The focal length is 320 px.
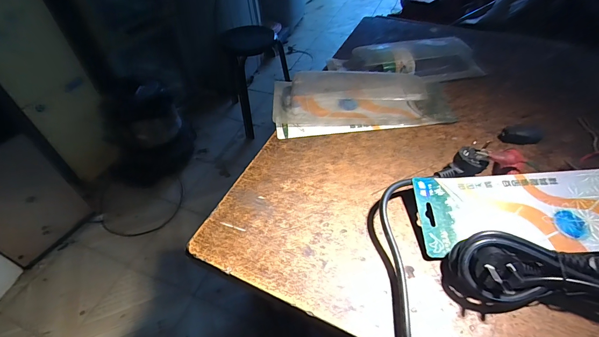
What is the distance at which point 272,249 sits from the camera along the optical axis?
1.031 ft

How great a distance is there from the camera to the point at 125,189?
1491 millimetres

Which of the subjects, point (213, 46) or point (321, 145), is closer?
point (321, 145)

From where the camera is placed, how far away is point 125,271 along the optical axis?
3.733 ft

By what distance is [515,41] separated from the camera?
564 millimetres

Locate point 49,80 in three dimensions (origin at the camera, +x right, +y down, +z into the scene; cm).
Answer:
(-94.6, -33.3, 119.8)

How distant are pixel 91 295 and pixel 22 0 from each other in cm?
102.6

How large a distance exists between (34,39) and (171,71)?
0.71m

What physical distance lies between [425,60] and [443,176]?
23.1 cm

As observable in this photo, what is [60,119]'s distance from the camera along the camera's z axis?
1257 millimetres

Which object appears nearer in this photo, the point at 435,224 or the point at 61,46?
the point at 435,224

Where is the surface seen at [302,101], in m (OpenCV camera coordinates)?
(0.005, -0.099, 0.467)

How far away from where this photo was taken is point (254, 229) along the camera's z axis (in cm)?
32.9

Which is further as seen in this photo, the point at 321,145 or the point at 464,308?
the point at 321,145

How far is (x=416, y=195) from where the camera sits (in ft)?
1.09

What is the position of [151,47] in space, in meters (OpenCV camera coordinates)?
(-0.789, -0.646, 1.686)

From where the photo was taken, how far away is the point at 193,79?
5.724ft

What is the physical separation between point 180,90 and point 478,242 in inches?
71.26

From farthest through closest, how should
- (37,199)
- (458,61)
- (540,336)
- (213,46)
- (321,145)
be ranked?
(213,46)
(37,199)
(458,61)
(321,145)
(540,336)

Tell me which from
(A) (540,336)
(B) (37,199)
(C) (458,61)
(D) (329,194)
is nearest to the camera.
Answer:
(A) (540,336)

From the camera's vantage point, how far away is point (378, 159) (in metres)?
0.39

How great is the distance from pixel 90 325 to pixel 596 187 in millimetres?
1326

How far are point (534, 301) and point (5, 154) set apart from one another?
1.43 m
